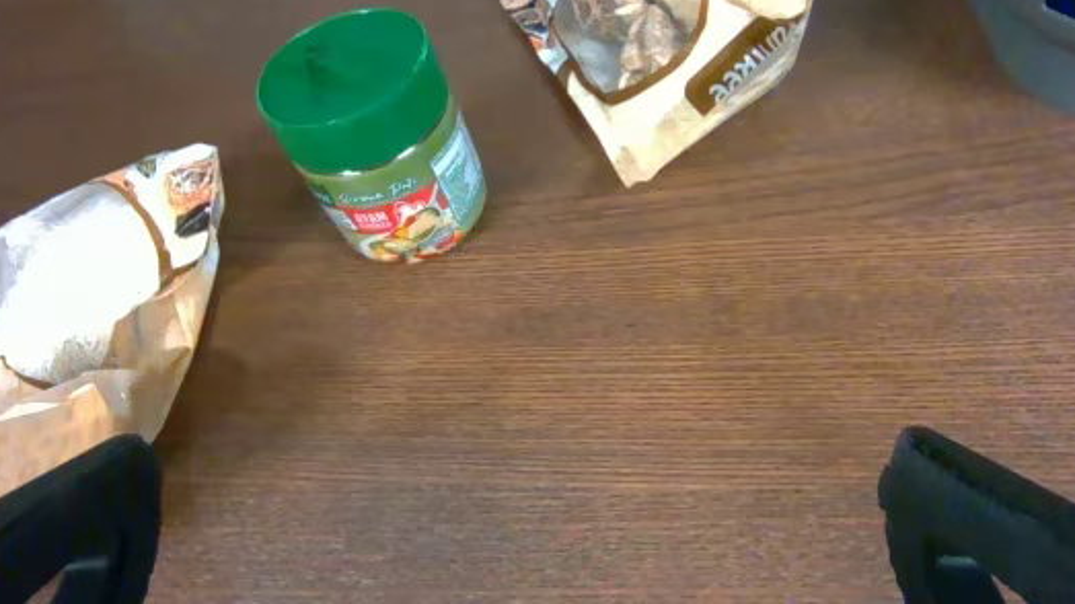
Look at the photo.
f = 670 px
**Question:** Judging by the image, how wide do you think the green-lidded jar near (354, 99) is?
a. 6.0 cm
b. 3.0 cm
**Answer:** a

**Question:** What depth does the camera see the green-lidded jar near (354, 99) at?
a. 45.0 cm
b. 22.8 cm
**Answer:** b

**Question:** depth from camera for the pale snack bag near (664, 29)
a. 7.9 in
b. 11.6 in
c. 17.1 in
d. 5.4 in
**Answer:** b

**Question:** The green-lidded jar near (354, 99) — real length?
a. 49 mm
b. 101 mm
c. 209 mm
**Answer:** b

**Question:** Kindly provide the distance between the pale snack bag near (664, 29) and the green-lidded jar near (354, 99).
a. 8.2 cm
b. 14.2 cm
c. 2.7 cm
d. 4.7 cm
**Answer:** b

